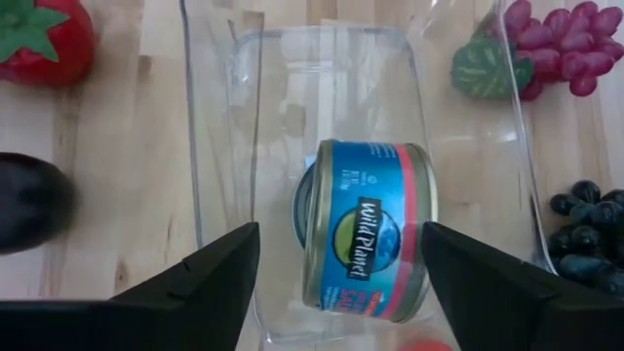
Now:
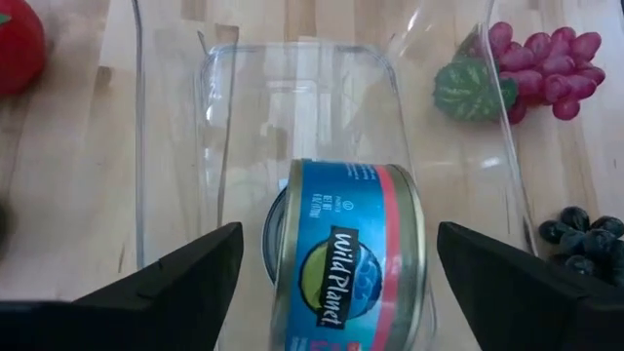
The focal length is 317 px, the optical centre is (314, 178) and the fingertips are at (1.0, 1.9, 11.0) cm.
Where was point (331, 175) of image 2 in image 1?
[356, 153]
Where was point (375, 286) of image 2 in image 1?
[395, 246]
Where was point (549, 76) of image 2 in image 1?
[566, 54]
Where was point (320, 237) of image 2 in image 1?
[349, 206]
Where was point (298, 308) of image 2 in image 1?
[331, 263]
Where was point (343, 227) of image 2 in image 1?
[369, 197]
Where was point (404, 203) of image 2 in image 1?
[420, 177]
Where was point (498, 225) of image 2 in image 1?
[509, 199]
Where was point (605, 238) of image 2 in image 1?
[612, 210]
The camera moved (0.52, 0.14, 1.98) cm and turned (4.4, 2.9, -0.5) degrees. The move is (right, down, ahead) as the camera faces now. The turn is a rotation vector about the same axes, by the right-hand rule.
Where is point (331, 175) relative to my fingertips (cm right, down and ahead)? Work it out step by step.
In image 1: (356, 153)
Lens distortion: small
With the camera's turn undone = (356, 153) rotated by (-4.4, -2.9, 0.5) degrees = (340, 178)
Shift in x = 340 - 331 = 9 px, too small to triangulate
Depth by eye ≈ 11.3 cm
Right of the camera = (x - centre x) * depth / focal length = (331 - 314) * 11.3 / 317 = 0.6 cm
Down from the camera = (y - centre y) * depth / focal length = (175 - 178) * 11.3 / 317 = -0.1 cm
Offset = (right, down, depth) - fingertips = (0.6, -0.1, 11.3) - (1.0, 1.9, 11.0) = (-0.4, -2.0, 0.3) cm
Between the fingers? maybe
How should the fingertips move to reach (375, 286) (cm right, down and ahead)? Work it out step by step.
In image 1: (395, 246)
Lens distortion: small
With the camera's turn undone = (395, 246) rotated by (-4.4, -2.9, 0.5) degrees = (379, 272)
Shift in y = 272 - 286 = -14 px
Pixels from centre = 272 - 178 = 94 px
Depth = (focal length * move down - pixels from centre * move ahead) / shift = (317 * 0.14 - 94 * 1.98) / (-14) = (44.38 - 186.12) / (-14) = -141.74 / (-14) = 10.1 cm
Right of the camera = (x - centre x) * depth / focal length = (375 - 314) * 10.1 / 317 = 1.9 cm
Down from the camera = (y - centre y) * depth / focal length = (286 - 178) * 10.1 / 317 = 3.4 cm
Offset = (right, down, depth) - fingertips = (1.9, 3.4, 10.1) - (1.0, 1.9, 11.0) = (0.9, 1.5, -0.9) cm
Between the fingers? maybe
